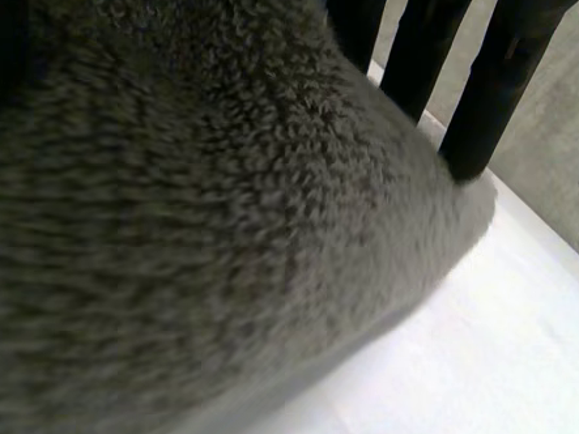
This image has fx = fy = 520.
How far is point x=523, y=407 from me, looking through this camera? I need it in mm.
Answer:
Around 187 millimetres
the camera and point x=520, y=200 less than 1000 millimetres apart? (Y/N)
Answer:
Y
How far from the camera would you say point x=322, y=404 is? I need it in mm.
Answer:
Around 124 millimetres
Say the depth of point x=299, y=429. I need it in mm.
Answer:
Around 114 millimetres
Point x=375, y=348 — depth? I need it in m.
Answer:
Around 0.155 metres
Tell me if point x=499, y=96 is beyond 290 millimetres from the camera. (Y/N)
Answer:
N
